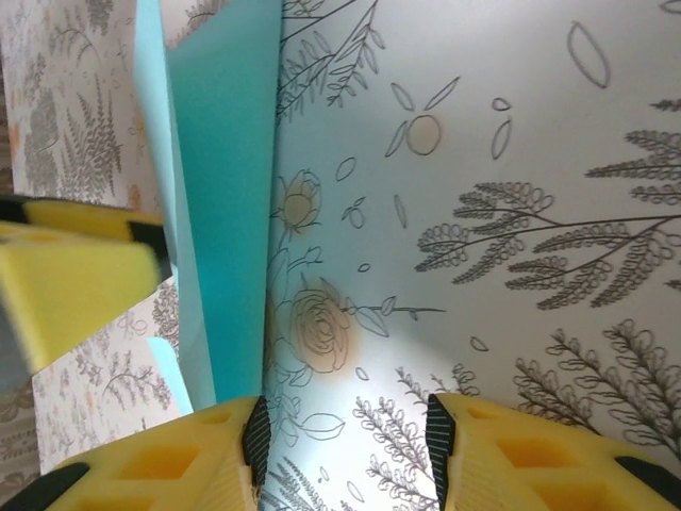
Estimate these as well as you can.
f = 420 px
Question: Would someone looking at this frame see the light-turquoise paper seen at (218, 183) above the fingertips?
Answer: yes

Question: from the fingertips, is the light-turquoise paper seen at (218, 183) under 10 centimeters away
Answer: yes

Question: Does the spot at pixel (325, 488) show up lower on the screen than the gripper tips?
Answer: yes

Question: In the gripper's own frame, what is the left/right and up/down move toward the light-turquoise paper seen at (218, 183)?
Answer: 4.2 centimeters to the left, 3.5 centimeters up

